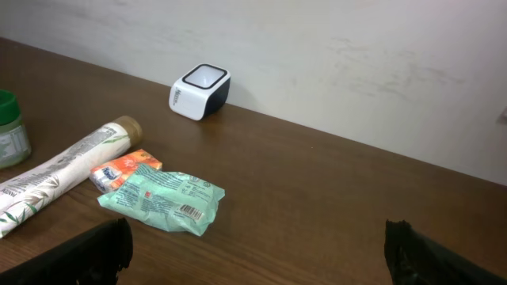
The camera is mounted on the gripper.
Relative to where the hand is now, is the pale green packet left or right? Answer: Confirmed: left.
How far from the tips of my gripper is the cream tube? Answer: I estimate 291 mm.
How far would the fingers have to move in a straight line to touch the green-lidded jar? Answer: roughly 373 mm
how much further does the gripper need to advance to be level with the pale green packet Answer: The pale green packet is 164 mm ahead.
